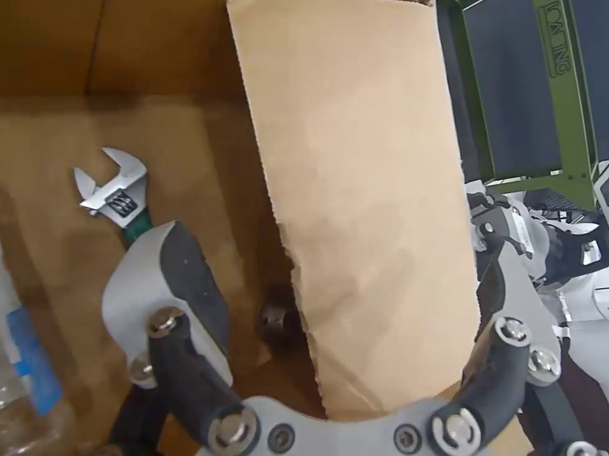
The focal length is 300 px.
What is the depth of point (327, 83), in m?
0.14
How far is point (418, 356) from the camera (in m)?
0.17
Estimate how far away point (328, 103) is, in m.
0.15
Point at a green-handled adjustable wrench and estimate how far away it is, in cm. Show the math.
Position in the image: (119, 200)
Opposite edges: (98, 214), (143, 164)
Span in pixels = sqrt((143 - 98)^2 + (214 - 164)^2) = 67 px
Physical span ≈ 4.1 cm
Depth = focal length * physical span / span in pixels = 300 * 4.1 / 67 = 18.4 cm
